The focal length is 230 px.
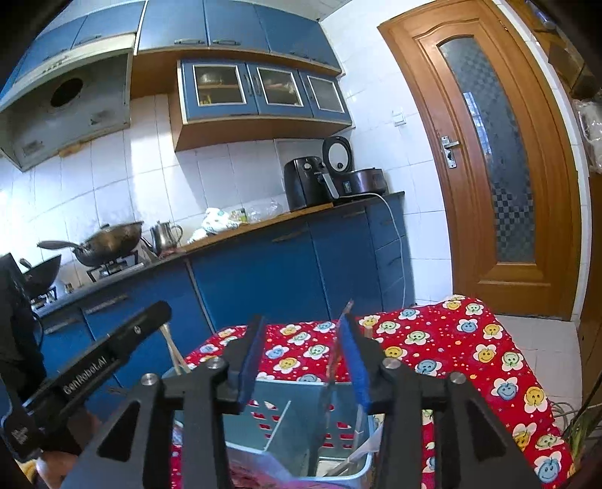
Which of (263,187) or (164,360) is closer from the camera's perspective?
(164,360)

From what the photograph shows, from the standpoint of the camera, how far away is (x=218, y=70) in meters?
0.792

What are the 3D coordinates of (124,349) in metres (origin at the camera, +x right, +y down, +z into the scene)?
(-0.101, 0.050, 0.096)

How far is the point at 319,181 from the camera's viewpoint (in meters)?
1.126

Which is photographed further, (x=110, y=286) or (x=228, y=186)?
(x=228, y=186)

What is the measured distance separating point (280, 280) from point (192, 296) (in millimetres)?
310

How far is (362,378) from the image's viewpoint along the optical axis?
0.076 m

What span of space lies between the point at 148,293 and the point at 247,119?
872mm

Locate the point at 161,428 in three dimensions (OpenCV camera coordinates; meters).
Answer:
(-0.045, 0.054, 0.049)

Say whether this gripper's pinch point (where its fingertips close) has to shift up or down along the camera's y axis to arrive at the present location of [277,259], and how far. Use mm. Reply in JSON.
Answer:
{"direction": "up", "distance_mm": 43}

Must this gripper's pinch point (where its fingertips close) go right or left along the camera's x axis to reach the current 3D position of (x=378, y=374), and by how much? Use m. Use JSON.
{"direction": "right", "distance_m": 0.028}

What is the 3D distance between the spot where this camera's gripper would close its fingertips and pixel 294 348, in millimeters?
272

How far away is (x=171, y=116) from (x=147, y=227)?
0.610 metres

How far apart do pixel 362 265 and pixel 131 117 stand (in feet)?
4.857

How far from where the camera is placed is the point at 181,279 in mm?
610

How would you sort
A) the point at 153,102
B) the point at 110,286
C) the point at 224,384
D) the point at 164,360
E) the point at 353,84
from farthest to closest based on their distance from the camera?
the point at 353,84, the point at 153,102, the point at 164,360, the point at 110,286, the point at 224,384

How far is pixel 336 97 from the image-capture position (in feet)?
4.149

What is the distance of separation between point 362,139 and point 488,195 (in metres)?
0.882

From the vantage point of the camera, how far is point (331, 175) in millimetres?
1305

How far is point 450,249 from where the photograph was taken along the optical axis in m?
1.161

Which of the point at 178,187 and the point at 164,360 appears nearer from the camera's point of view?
the point at 164,360

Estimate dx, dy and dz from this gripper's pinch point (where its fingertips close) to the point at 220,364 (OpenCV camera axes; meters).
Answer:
(-0.031, 0.001, -0.054)

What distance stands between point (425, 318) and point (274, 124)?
1.170 meters

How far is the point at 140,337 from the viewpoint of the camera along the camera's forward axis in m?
0.123

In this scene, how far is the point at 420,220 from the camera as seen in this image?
126.0 centimetres

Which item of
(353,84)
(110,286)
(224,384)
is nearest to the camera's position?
(224,384)

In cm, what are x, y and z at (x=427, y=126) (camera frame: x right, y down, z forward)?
(69.8, -75.0, 98.4)
